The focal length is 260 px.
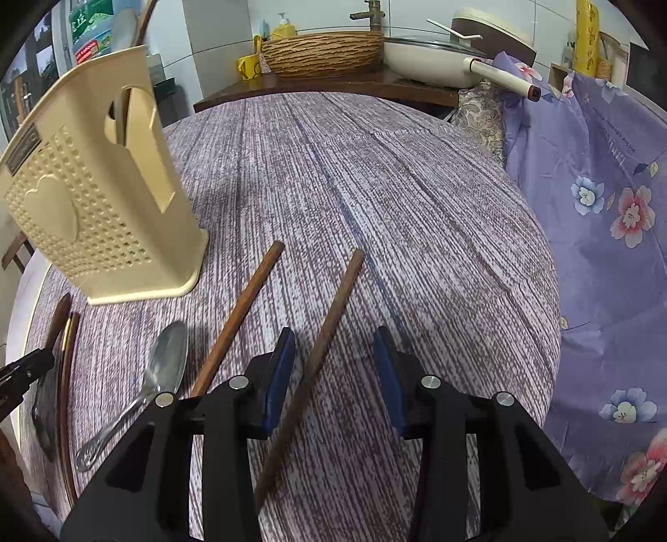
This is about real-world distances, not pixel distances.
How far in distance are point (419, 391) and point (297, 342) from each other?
0.250 feet

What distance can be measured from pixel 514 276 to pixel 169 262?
22.5 cm

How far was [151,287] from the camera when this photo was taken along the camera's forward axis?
14.7 centimetres

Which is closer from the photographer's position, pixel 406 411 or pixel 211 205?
pixel 406 411

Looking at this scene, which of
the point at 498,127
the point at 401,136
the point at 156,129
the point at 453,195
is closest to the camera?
the point at 156,129

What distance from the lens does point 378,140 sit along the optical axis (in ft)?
0.892

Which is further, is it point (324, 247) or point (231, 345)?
point (324, 247)

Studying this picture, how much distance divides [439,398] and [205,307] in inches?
5.53

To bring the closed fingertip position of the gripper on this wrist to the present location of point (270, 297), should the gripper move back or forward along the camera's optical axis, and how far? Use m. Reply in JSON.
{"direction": "forward", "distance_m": 0.020}

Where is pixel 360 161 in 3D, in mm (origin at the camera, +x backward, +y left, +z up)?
(-238, -26, 107)

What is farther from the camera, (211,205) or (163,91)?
(163,91)

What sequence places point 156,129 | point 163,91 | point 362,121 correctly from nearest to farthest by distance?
point 156,129 < point 362,121 < point 163,91

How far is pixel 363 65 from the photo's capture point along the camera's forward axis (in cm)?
55.8

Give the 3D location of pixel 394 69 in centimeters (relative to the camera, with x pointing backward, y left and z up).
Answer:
(-51.3, -15.8, 52.8)

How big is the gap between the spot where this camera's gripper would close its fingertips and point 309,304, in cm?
2.7

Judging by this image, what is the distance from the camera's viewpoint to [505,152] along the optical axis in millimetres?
475

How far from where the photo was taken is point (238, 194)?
218 mm

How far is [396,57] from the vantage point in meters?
0.463

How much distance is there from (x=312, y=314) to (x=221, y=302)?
5.9cm

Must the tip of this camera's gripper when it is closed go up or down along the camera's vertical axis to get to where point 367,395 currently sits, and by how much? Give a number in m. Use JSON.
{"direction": "down", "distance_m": 0.023}

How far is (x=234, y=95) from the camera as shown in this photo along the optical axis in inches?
23.13

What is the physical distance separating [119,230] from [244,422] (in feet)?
0.398

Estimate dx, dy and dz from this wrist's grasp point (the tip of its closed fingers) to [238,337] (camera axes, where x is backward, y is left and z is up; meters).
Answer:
(-0.005, 0.055, -0.002)

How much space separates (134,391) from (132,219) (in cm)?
10.4

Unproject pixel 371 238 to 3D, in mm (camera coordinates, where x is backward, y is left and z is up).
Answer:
(-171, -25, 21)

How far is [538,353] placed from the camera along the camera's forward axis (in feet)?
0.359

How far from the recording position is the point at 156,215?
0.382 feet
